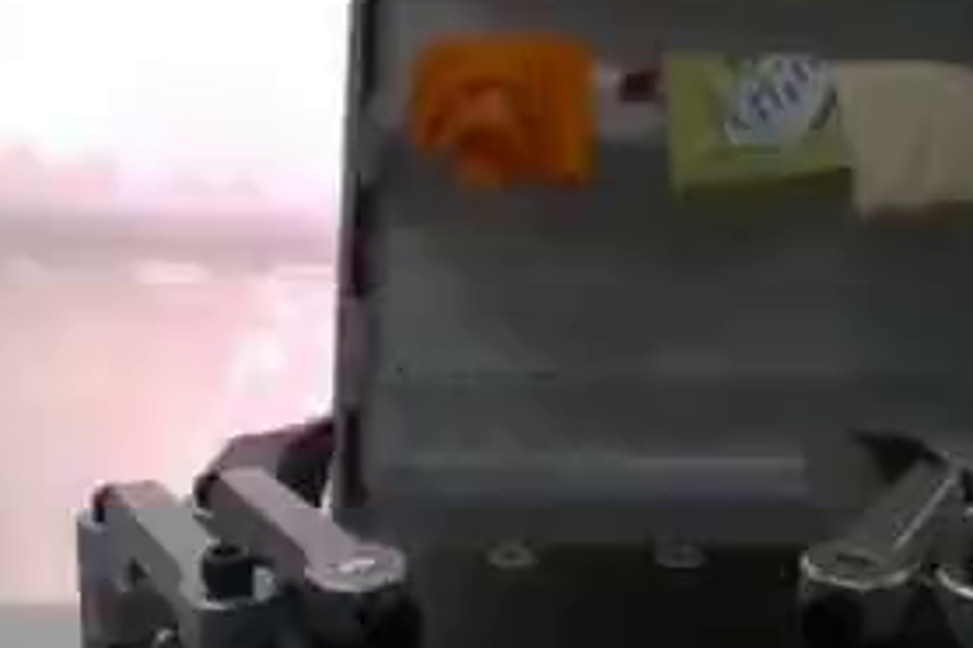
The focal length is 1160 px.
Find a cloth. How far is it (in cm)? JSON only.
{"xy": [505, 89], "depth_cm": 114.9}
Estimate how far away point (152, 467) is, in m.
1.670
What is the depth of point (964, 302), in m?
1.620
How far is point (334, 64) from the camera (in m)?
1.686
